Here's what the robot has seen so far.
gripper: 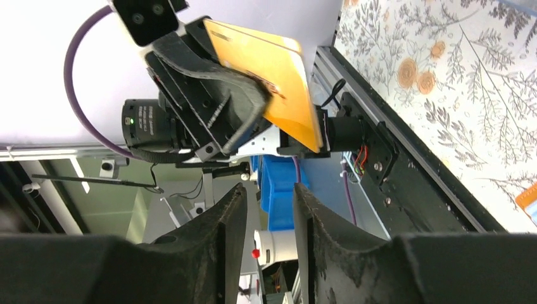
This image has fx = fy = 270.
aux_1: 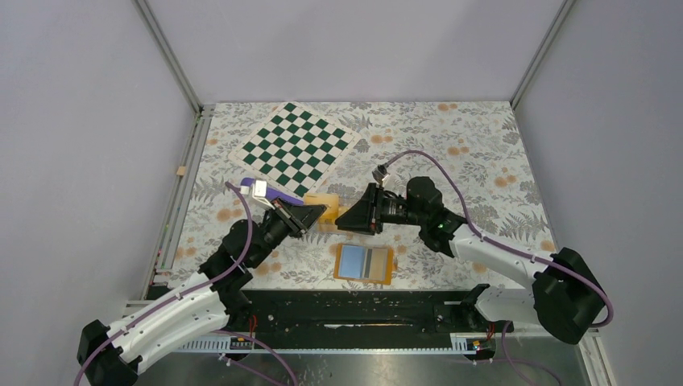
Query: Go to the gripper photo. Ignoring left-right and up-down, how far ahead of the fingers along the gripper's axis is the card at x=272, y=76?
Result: 2.8 cm
